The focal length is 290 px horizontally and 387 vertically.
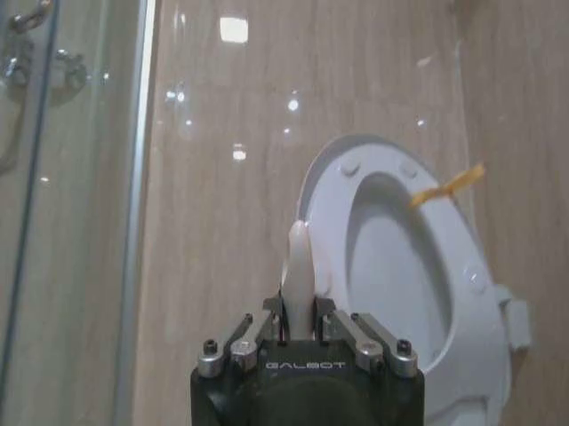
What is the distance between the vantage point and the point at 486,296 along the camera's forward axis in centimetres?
52.9

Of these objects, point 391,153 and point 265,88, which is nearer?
point 391,153

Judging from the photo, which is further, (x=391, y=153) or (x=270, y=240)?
(x=270, y=240)

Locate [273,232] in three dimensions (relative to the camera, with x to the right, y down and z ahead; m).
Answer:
(-0.037, 0.030, 0.869)

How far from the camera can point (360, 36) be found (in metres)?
1.04

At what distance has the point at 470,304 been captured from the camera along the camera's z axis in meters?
0.52

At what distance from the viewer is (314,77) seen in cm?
98.7

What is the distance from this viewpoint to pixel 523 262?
82.0 cm

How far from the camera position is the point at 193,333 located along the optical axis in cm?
78.0

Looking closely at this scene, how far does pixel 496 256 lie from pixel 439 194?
47.7cm

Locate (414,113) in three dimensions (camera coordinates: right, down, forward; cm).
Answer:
(45.1, -27.8, 100.3)

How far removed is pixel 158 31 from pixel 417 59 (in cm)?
90.7

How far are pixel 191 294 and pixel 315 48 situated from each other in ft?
2.42

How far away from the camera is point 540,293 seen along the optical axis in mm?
766

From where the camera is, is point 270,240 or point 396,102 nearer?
point 270,240

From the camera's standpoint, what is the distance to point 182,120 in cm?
90.4

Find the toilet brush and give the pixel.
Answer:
[297, 276]

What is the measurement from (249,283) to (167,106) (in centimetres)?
49.1
